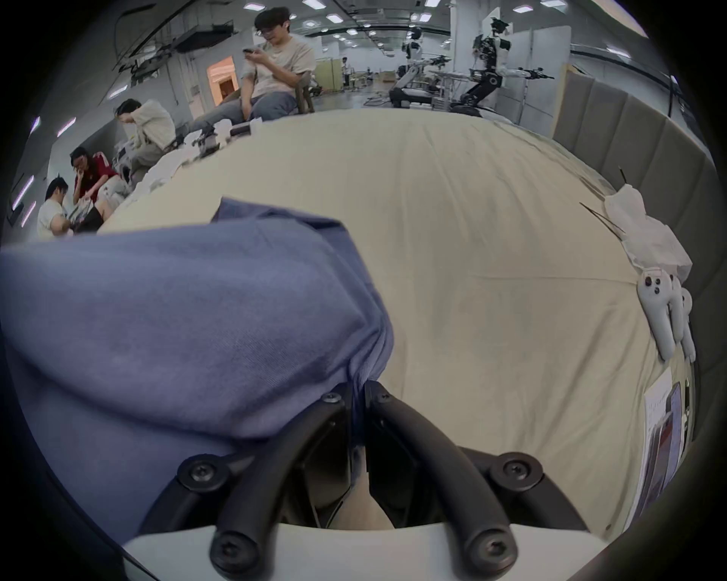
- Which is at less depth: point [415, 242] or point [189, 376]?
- Point [189, 376]
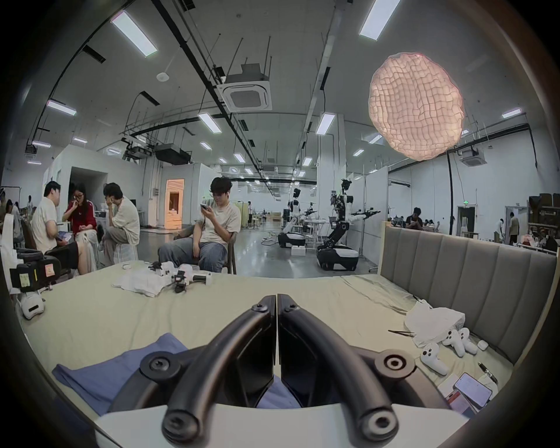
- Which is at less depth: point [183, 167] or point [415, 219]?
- Point [415, 219]
